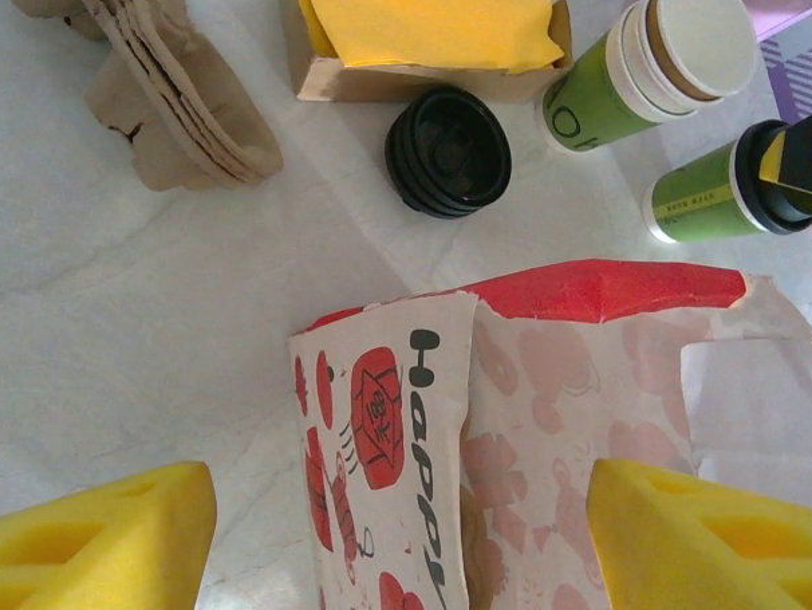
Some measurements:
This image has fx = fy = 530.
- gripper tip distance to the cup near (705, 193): 42 cm
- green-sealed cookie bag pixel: green-sealed cookie bag not visible
